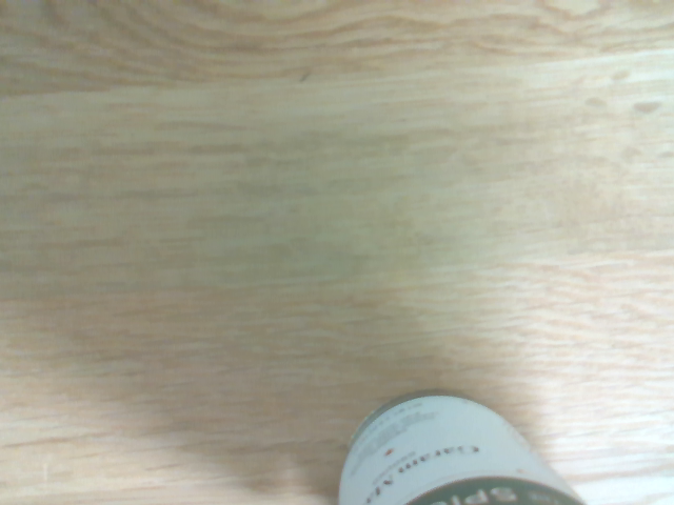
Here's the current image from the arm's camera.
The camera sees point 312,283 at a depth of 198 mm.
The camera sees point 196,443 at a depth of 205 mm.
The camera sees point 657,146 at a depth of 194 mm.
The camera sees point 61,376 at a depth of 200 mm.
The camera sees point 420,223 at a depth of 196 mm.
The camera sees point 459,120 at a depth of 191 mm.
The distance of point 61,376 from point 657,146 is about 195 mm.
